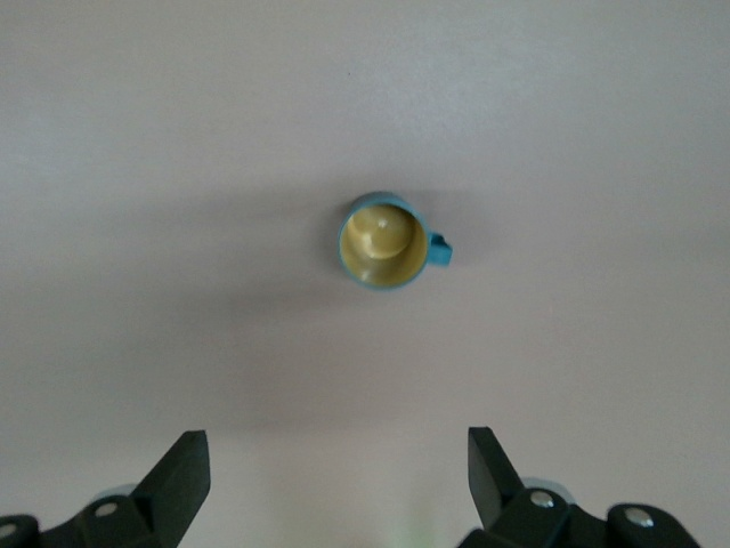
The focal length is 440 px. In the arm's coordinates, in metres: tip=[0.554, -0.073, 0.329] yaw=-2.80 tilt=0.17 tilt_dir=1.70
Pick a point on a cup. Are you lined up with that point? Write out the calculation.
Cup: at (386, 240)
Going straight down, the gripper lands at: (365, 246)
Error right in the picture ≈ 0.022 m
Error up in the picture ≈ 0.006 m
Picture right, in the arm's axes = (cos(yaw), sin(yaw)) = (cos(-2.80), sin(-2.80)) = (-0.942, -0.335)
Picture up, in the arm's axes = (-sin(yaw), cos(yaw)) = (0.335, -0.942)
Move = error right × picture right + error up × picture up = 0.022 × (-0.942, -0.335) + 0.006 × (0.335, -0.942) = (-0.019, -0.013) m
New position = tip + move = (0.554, -0.073) + (-0.019, -0.013) = (0.535, -0.086) m
Distance to move = √((-0.019)² + (-0.013)²) = 0.023 m
Lined up (within 0.02 m)? 0.023 ≥ 0.02, so no
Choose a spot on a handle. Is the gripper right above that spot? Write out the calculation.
Handle: at (439, 250)
Going straight down, the gripper lands at: (365, 246)
Error right in the picture ≈ 0.076 m
Error up in the picture ≈ 0.003 m
Picture right, in the arm's axes = (cos(yaw), sin(yaw)) = (cos(-2.80), sin(-2.80)) = (-0.942, -0.335)
Picture up, in the arm's axes = (-sin(yaw), cos(yaw)) = (0.335, -0.942)
Move = error right × picture right + error up × picture up = 0.076 × (-0.942, -0.335) + 0.003 × (0.335, -0.942) = (-0.071, -0.028) m
New position = tip + move = (0.554, -0.073) + (-0.071, -0.028) = (0.483, -0.101) m
Distance to move = √((-0.071)² + (-0.028)²) = 0.076 m
Lined up (within 0.02 m)? 0.076 ≥ 0.02, so no
